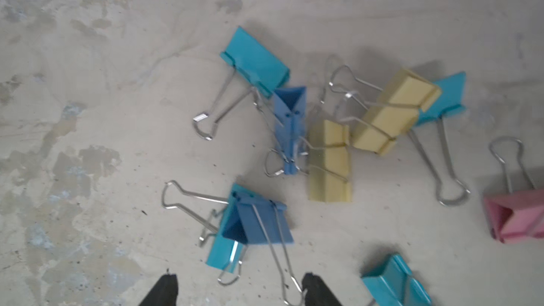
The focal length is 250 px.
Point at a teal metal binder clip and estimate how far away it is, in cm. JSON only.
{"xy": [447, 106], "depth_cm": 17.3}
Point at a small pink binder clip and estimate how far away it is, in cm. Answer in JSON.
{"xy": [530, 213], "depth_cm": 14.6}
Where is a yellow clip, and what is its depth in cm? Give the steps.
Location: (407, 90)
Edges: (376, 99), (410, 128)
Span in pixels = √((410 − 376)² + (128 − 99)²) = 45 px
Actual span ≈ 2.8 cm
Distance from the camera = focal length × actual span / span in pixels = 250 × 2.8 / 45 = 15.6 cm
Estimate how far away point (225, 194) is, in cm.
19.2
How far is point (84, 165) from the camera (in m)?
0.212
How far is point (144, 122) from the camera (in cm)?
21.0
